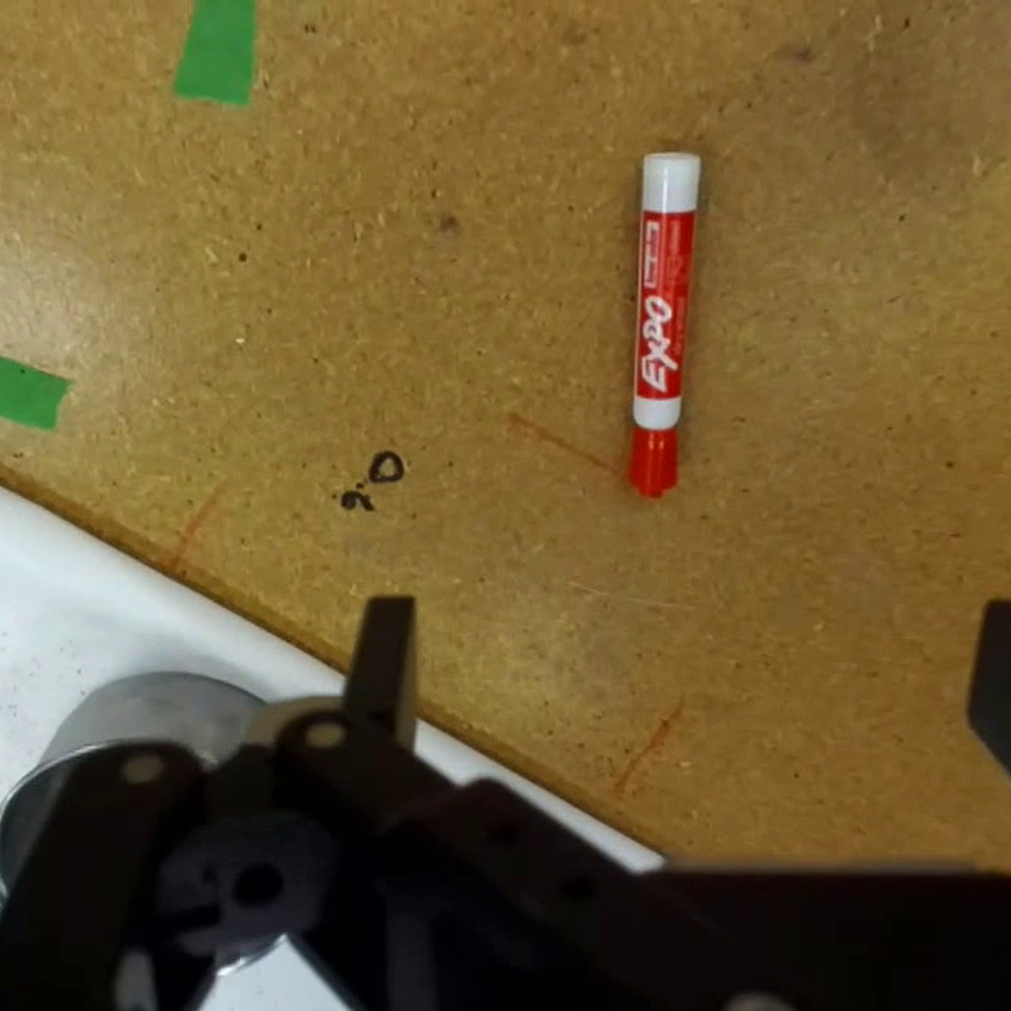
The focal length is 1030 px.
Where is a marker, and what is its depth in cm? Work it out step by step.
Location: (662, 325)
Edge pixels: (656, 496), (672, 152)
Apparent size = sqrt((672 - 656)^2 + (496 - 152)^2) = 344 px
Actual size: about 12.2 cm
Distance = focal length * actual size / apparent size = 1030 * 12.2 / 344 = 36.5 cm
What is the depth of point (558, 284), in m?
0.364
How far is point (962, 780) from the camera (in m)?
0.475
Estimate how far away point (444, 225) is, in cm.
35.2
